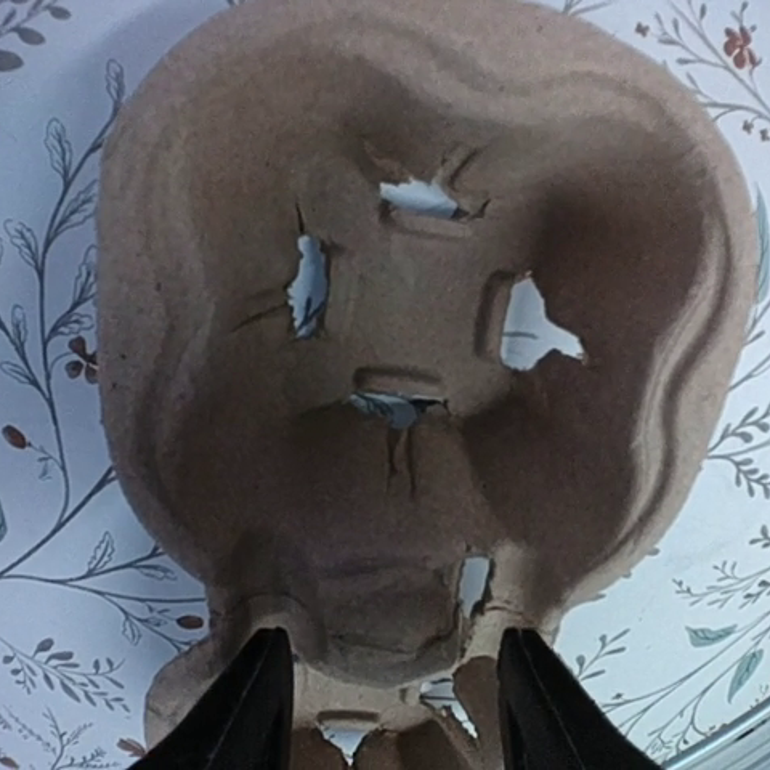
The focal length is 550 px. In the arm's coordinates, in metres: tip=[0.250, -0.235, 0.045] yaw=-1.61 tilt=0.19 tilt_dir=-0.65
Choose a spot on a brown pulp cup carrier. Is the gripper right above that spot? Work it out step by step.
Brown pulp cup carrier: pixel (326, 522)
Spot straight below the gripper: (395, 643)
Offset right in the image ≈ -0.012 m
Offset up in the image ≈ 0.022 m
Image right, in the arm's axes = (cos(yaw), sin(yaw)) = (cos(-1.61), sin(-1.61)) = (-0.039, -0.999)
Image up, in the arm's axes = (-sin(yaw), cos(yaw)) = (0.999, -0.039)
Move = offset right × image right + offset up × image up = -0.012 × (-0.039, -0.999) + 0.022 × (0.999, -0.039) = (0.022, 0.011) m
Goal = tip + move = (0.250, -0.235) + (0.022, 0.011) = (0.272, -0.224) m
Distance to move = √(0.022² + 0.011²) = 0.025 m
Lined up (within 0.02 m)? 0.025 ≥ 0.02, so no
